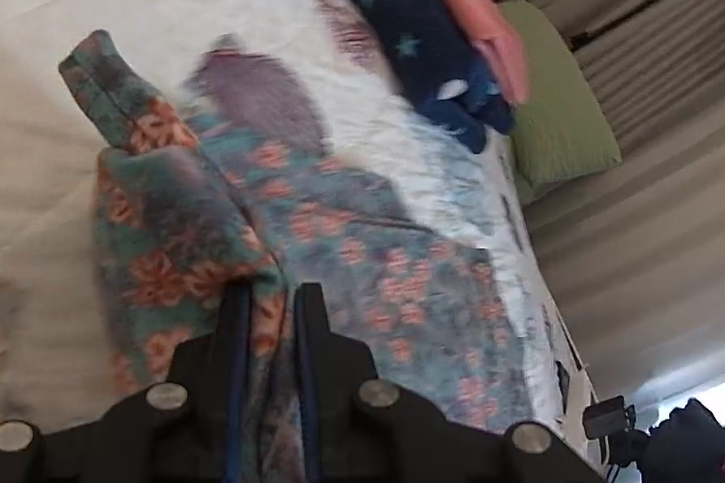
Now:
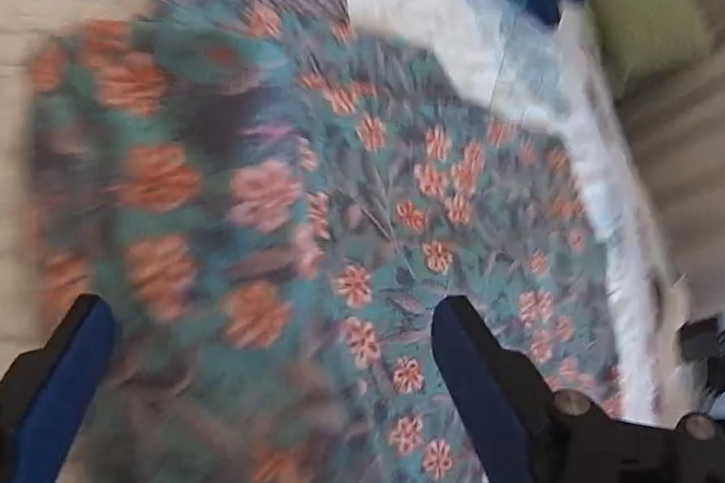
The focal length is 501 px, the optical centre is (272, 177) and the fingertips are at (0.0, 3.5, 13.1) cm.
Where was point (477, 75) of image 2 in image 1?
[424, 201]
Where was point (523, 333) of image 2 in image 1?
[462, 410]
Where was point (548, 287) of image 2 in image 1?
[480, 374]
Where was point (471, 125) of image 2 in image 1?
[421, 244]
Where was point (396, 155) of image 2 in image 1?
[368, 270]
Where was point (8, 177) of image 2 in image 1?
[77, 275]
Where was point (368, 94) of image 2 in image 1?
[348, 219]
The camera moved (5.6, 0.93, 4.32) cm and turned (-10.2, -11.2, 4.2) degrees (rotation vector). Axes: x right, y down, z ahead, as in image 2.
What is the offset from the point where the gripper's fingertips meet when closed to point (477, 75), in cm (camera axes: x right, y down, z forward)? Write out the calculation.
Match in image 1: (424, 201)
Lens distortion: too large to triangulate
Depth by eye ≈ 32.2 cm
Right of the camera ≈ 14.3 cm
Down from the camera ≈ -7.1 cm
Offset = (right, down, depth) - fingertips = (14.3, -7.1, 32.2) - (0.0, 3.5, 13.1) = (14.3, -10.6, 19.1) cm
Between the fingers? no
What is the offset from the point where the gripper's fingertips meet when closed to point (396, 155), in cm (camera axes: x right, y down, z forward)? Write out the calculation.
Match in image 1: (368, 270)
Lens distortion: small
Corrected for the turn = (368, 270) rotated by (10.2, 11.2, -4.2) degrees = (476, 171)
Parallax in x = 476 - 396 = 80 px
Pixels from centre = 476 - 272 = 204 px
Depth = (focal length * move right - pixels from centre * move ahead) / parallax = (501 * 5.6 - 204 * 4.32) / 80 = (2805.6 - 881.28) / 80 = 1924.32 / 80 = 24.1 cm
Right of the camera = (x - centre x) * depth / focal length = (396 - 272) * 24.1 / 501 = 6.0 cm
Down from the camera = (y - centre y) * depth / focal length = (155 - 177) * 24.1 / 501 = -1.1 cm
Offset = (right, down, depth) - fingertips = (6.0, -1.1, 24.1) - (0.0, 3.5, 13.1) = (6.0, -4.6, 11.0) cm
Between the fingers? no
